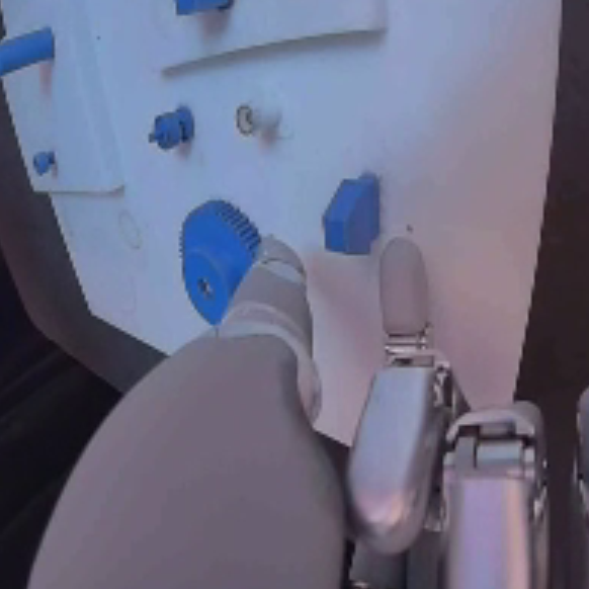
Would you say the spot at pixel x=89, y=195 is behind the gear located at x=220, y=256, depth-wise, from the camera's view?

yep

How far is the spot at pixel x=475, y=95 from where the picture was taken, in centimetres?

11.3 cm

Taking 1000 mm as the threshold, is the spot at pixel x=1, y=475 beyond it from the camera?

nope

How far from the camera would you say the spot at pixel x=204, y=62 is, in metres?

0.172 m

